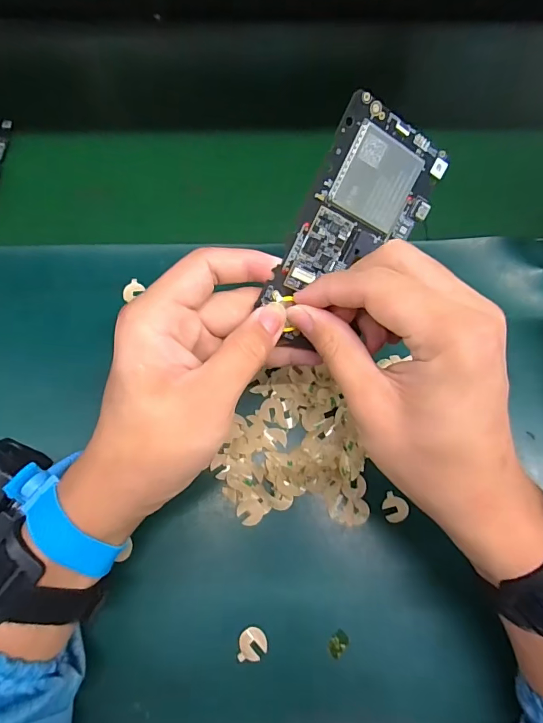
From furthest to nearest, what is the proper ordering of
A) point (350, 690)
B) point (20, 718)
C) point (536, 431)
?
point (536, 431), point (350, 690), point (20, 718)

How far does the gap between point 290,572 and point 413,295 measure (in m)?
0.202

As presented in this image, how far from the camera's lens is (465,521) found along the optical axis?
0.197 metres

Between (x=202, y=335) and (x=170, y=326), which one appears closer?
(x=170, y=326)

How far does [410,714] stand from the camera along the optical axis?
0.260m

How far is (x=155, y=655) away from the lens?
26.9 centimetres

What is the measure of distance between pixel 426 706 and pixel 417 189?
0.999 ft

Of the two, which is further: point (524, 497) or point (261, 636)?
point (261, 636)

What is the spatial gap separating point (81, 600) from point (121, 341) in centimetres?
13.7

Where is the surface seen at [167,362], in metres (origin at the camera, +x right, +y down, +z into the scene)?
(-0.049, 0.000, 0.202)

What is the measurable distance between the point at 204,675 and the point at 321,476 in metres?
0.140

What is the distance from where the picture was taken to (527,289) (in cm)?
34.7

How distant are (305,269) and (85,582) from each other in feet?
0.652

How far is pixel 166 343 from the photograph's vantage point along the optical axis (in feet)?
0.666

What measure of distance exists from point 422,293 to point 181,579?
0.234 m

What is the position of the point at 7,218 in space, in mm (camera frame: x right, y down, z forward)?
(-228, -124, 372)

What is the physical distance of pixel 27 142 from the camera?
1.284 feet

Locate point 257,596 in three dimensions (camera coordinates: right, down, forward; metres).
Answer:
(-0.009, 0.153, 0.279)

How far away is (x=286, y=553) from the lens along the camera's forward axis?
0.288 metres

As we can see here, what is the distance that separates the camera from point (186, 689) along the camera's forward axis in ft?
0.857

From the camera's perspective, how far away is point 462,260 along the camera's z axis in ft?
1.162

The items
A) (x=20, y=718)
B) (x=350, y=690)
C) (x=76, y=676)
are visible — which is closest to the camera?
(x=20, y=718)

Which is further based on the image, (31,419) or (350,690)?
(31,419)
